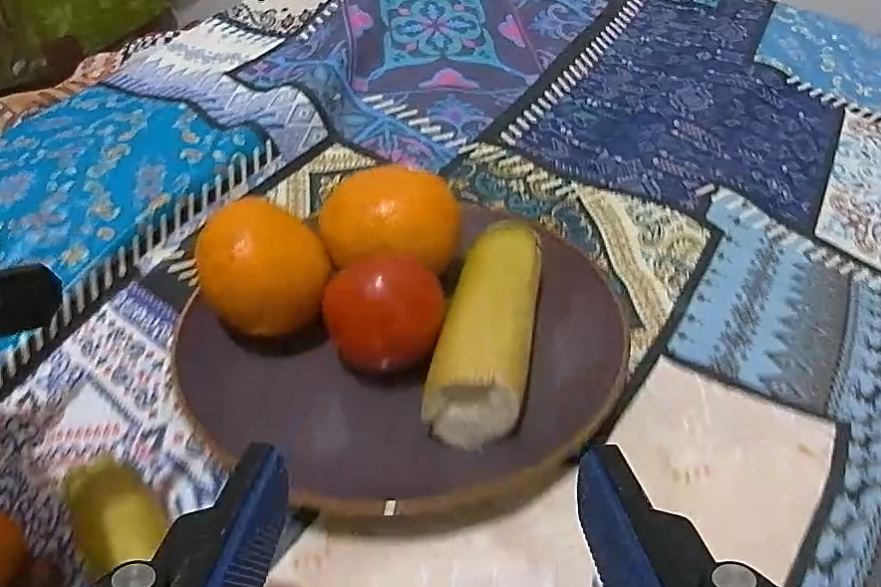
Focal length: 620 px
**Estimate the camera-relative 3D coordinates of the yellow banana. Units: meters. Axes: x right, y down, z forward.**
(0.020, 0.010, 0.222)

